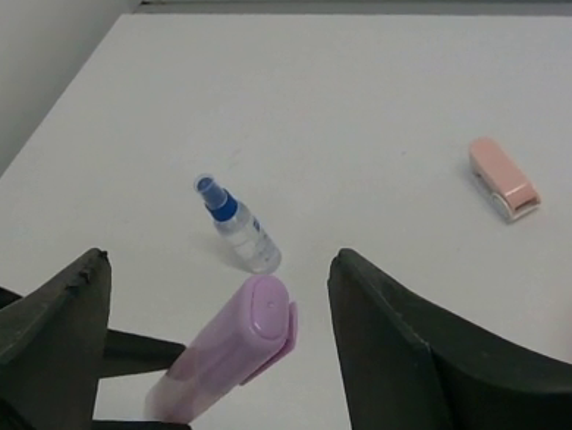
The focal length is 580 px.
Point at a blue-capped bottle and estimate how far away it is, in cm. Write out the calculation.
Location: (235, 220)
Endpoints: (222, 235), (251, 212)
Apparent size = √((251 - 222)² + (235 - 212)²) = 37 px
True size ≈ 3.0 cm
Distance from the camera = focal length × true size / apparent size = 580 × 3.0 / 37 = 47.0 cm
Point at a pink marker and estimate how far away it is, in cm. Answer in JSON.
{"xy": [254, 329], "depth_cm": 16.9}
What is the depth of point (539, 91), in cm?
51.4
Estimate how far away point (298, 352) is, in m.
0.465
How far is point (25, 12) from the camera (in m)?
0.879
